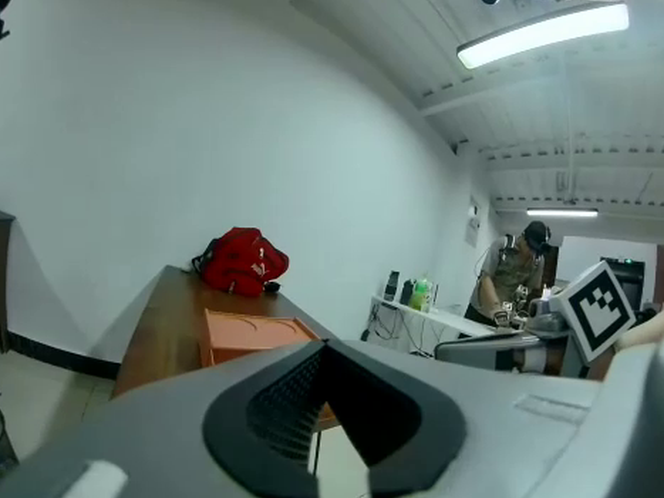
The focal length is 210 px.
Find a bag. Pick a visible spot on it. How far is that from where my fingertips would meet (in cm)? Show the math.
Where the fingertips would meet: pixel (330, 339), depth ≈ 11.0 cm
Bag: pixel (242, 261), depth ≈ 90.8 cm
Forward = object depth - fingertip depth = 90.8 - 11.0 = 79.8 cm
Right of the fingertips ≈ -32.8 cm
Down from the fingertips ≈ 3.5 cm
Straight-line distance = sqrt(forward^2 + right^2 + down^2) = sqrt(79.8^2 + (-32.8)^2 + 3.5^2) = 86.3 cm
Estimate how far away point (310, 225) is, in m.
1.37
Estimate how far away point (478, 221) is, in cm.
249.1
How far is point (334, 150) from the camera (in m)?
1.42
